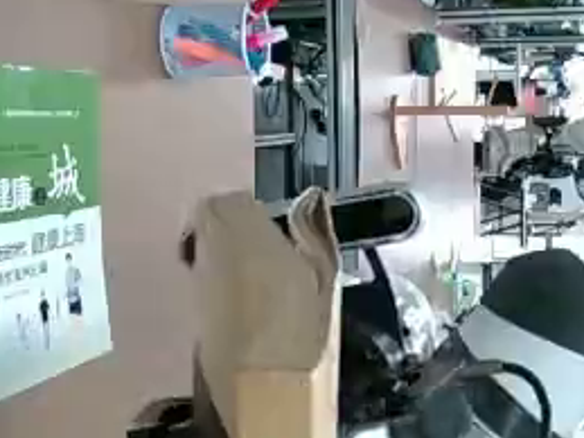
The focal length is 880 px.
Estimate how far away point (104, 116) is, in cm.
84.3
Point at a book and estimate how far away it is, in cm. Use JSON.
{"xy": [32, 303], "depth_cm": 66.3}
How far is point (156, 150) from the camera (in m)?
0.950
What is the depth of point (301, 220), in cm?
17.5
